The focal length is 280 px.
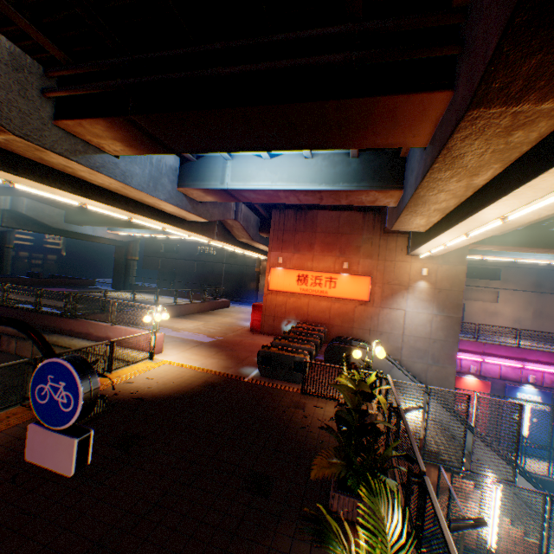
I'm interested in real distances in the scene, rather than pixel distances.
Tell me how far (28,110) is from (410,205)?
11.0 metres

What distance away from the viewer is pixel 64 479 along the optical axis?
16.5ft

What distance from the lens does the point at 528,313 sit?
35906mm

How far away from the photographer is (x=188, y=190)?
13008 millimetres

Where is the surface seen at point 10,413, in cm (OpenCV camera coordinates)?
(-660, 338, 687)

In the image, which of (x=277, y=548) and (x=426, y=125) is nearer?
(x=277, y=548)

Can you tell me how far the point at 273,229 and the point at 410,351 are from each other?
11835 millimetres

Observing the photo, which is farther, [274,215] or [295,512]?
[274,215]

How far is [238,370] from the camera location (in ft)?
37.8

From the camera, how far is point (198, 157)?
12.5 meters

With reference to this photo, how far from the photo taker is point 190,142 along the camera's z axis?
26.2 feet

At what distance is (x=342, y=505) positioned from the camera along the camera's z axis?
15.5ft

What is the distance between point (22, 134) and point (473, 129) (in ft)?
32.6

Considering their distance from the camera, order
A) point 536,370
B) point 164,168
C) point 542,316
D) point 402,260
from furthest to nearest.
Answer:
point 542,316 > point 536,370 > point 402,260 > point 164,168

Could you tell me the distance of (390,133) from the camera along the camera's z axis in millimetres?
6500

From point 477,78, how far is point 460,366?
21156mm

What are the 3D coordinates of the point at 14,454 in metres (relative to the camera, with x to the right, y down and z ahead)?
(-5.21, 3.53, 5.50)

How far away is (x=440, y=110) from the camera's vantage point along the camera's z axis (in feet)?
18.0

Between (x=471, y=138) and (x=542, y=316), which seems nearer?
(x=471, y=138)

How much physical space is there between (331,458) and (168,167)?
12142 millimetres

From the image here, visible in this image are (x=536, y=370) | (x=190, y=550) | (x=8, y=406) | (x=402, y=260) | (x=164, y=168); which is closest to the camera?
(x=190, y=550)

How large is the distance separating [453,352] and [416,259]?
5.86 metres

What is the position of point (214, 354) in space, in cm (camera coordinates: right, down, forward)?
(-305, 377, 1347)
